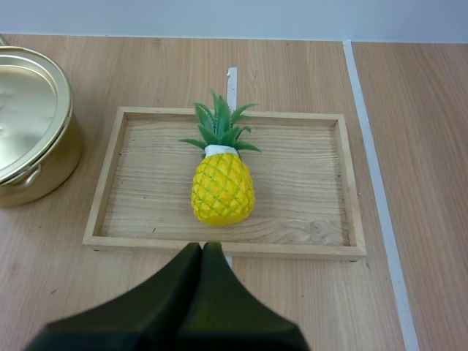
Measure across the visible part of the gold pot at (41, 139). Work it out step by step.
Physical size ≈ 14.7 cm
Edge pixels: (41, 54), (41, 196)
Apparent size = 196 - 54 = 142 px
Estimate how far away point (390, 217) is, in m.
0.30
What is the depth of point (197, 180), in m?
0.25
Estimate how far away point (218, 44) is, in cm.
40.7
